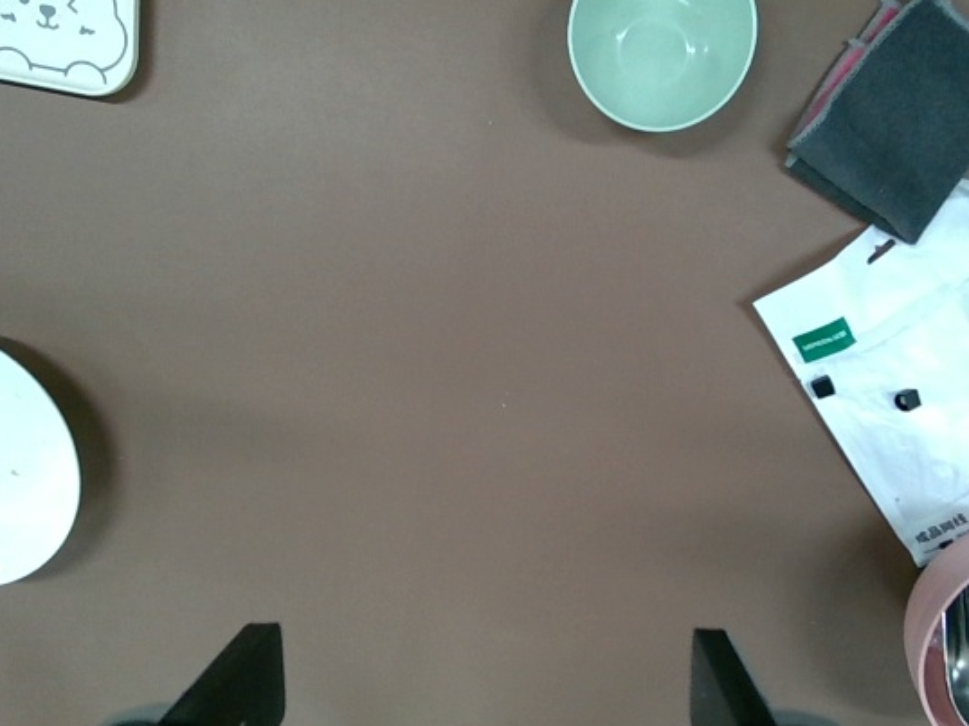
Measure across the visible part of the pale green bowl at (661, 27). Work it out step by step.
Actual size ≈ 12.2 cm
Opposite edges: (568, 44), (755, 44)
Size in the image = 755 − 568 = 187 px
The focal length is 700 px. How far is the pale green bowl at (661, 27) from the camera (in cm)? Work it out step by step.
Depth = focal length × actual size ÷ size in the image = 700 × 12.2 ÷ 187 = 45.7 cm
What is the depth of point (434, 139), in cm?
51.4
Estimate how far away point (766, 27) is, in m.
0.486
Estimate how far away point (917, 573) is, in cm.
57.6
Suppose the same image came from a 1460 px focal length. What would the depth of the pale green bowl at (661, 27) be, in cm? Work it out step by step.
Depth = focal length × actual size ÷ size in the image = 1460 × 12.2 ÷ 187 = 95.3 cm
